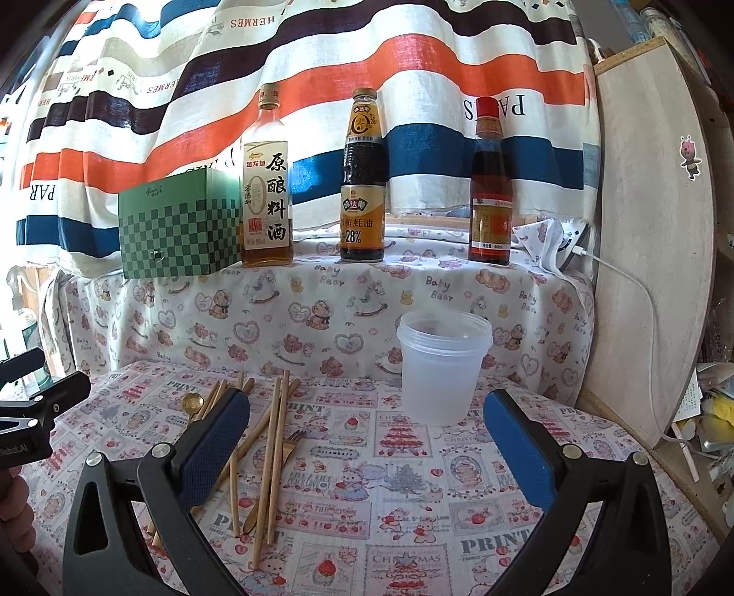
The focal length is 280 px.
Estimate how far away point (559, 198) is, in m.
0.32
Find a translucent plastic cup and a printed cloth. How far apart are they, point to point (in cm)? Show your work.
Translucent plastic cup: at (444, 344), depth ≈ 23.7 cm
Printed cloth: at (388, 504), depth ≈ 17.7 cm
Offset in the image plane ≈ 12.8 cm
Depth offset = 23.7 - 17.7 = 6.0 cm
Total distance = sqrt(offset in the image plane^2 + depth offset^2) = sqrt(12.8^2 + 6.0^2) = 14.1 cm
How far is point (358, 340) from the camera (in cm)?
34.9
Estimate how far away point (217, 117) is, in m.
0.33
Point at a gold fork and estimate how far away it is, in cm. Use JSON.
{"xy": [289, 445], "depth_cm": 23.5}
